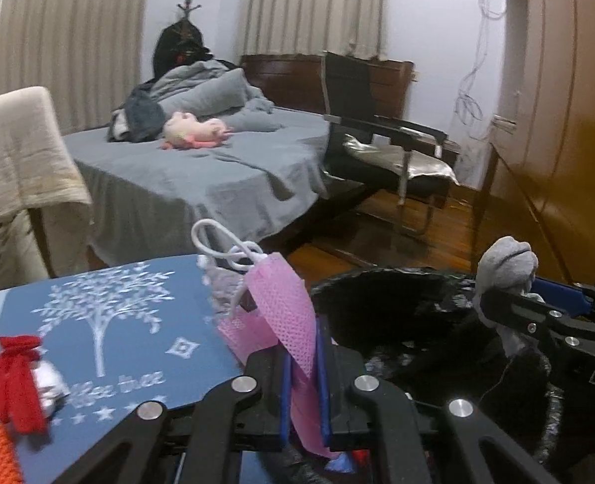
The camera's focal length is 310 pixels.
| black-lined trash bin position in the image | (403,305) |
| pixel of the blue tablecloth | (119,320) |
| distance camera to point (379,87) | 2198 mm |
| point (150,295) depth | 355 mm |
